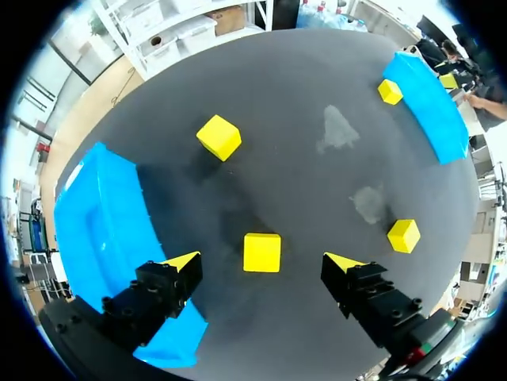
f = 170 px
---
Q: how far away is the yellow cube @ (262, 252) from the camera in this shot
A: That's 130 mm.
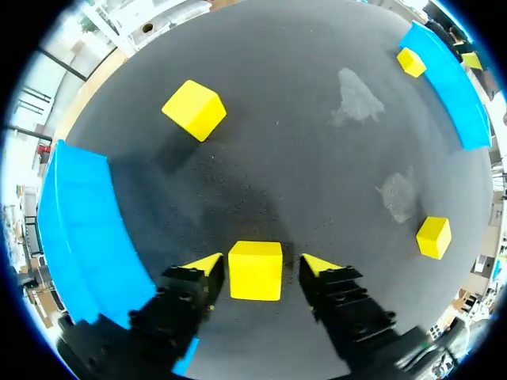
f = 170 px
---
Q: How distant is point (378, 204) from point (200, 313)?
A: Just about 145 mm.
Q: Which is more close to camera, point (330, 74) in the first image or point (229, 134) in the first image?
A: It's point (229, 134) in the first image.
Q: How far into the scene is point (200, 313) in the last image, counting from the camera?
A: Approximately 63 mm.
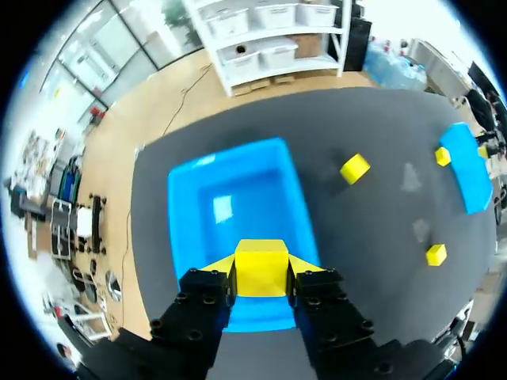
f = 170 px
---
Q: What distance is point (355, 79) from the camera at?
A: Approximately 1187 mm.
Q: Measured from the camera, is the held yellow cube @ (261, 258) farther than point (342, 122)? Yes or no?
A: No.
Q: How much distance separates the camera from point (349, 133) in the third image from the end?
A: Depth: 180 mm.
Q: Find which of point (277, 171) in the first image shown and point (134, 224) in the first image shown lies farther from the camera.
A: The more distant is point (277, 171) in the first image shown.
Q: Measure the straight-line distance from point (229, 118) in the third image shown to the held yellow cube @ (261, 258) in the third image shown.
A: Somewhere around 301 mm.
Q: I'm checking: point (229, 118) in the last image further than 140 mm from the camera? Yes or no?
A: Yes.
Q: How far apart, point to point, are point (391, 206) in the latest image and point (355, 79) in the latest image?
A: approx 1699 mm
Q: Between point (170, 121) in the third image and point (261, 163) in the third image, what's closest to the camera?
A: Point (261, 163) in the third image, I think.
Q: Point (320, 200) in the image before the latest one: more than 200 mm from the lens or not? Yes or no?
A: No.
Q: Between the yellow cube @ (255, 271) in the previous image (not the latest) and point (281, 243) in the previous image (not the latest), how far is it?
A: Close to 35 mm.
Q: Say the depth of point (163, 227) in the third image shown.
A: Somewhere near 273 mm.
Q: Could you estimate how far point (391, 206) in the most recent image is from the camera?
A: 220 mm, roughly.
